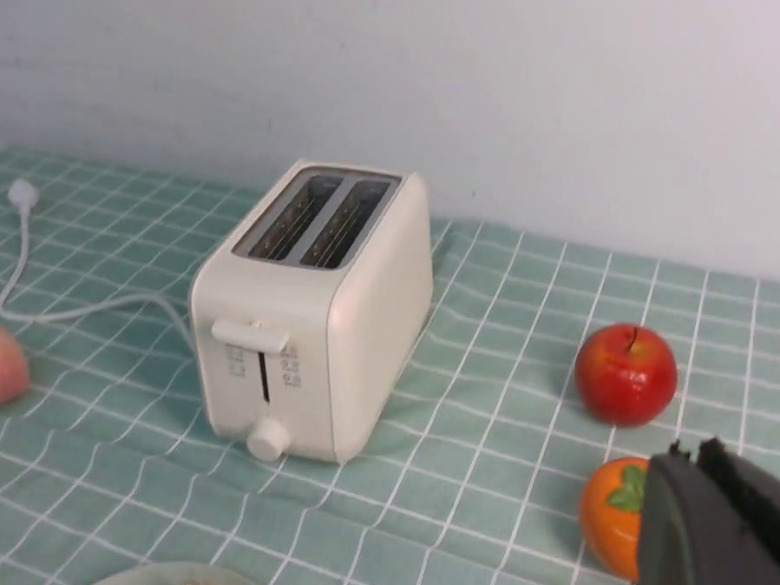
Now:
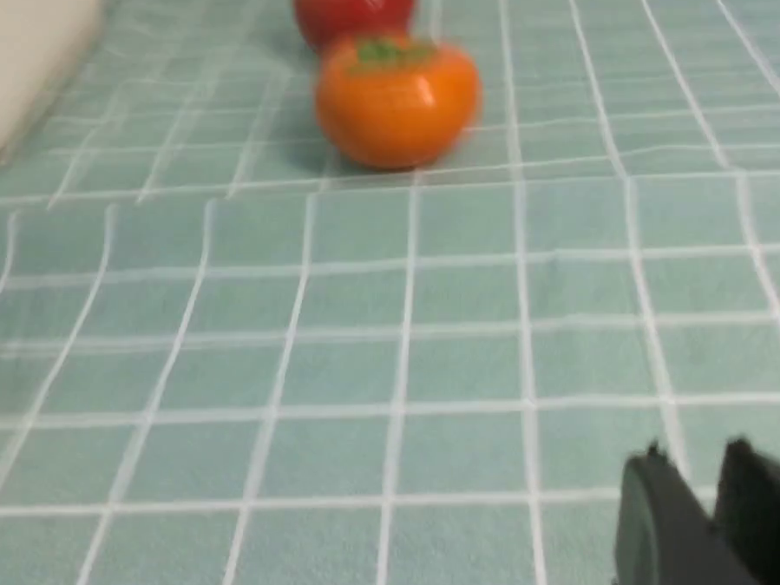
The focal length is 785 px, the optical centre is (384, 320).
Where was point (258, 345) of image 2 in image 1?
out of view
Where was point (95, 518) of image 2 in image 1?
out of view
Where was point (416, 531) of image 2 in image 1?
out of view
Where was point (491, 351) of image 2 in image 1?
out of view
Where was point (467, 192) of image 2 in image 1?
out of view
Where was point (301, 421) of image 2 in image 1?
out of view
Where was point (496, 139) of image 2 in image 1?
hidden
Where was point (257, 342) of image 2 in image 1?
out of view
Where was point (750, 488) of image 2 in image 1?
on the gripper
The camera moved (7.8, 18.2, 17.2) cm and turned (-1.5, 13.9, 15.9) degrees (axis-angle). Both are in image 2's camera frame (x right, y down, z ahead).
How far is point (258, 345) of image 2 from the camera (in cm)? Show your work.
In image 1: out of view, so can't triangulate
Depth by eye ≈ 33.6 cm
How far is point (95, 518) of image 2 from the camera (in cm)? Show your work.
In image 1: out of view, so can't triangulate
Depth by eye ≈ 27.8 cm
